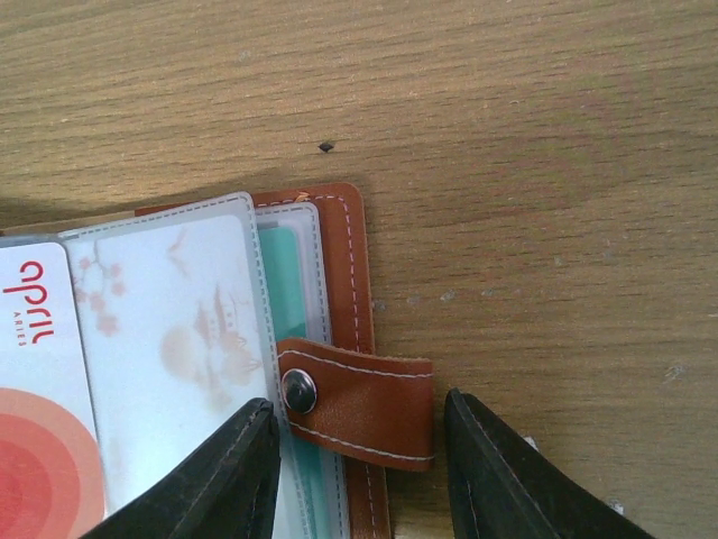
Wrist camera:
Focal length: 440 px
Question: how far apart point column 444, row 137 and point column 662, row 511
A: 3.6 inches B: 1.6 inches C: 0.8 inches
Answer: A

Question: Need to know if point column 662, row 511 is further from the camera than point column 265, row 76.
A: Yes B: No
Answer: B

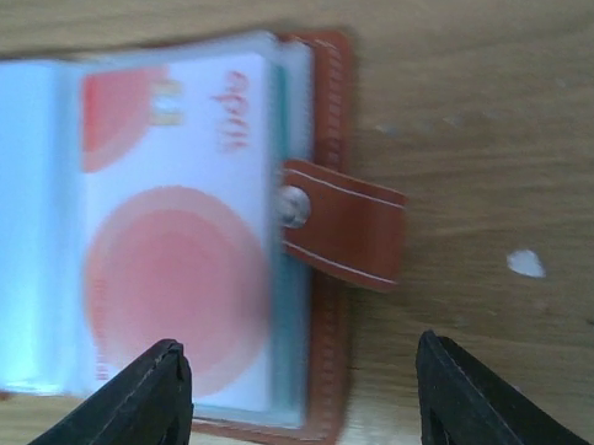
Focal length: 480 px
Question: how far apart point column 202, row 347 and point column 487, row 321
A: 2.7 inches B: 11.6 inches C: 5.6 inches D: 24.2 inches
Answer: A

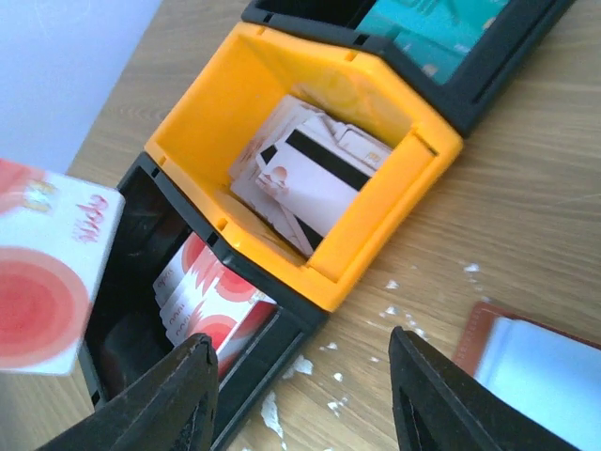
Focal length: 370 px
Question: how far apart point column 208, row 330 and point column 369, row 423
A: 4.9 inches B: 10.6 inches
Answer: A

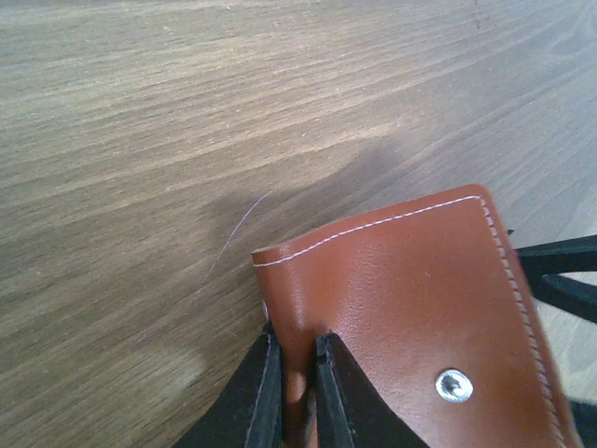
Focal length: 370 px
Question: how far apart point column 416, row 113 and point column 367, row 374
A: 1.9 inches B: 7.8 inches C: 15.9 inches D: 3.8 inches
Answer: D

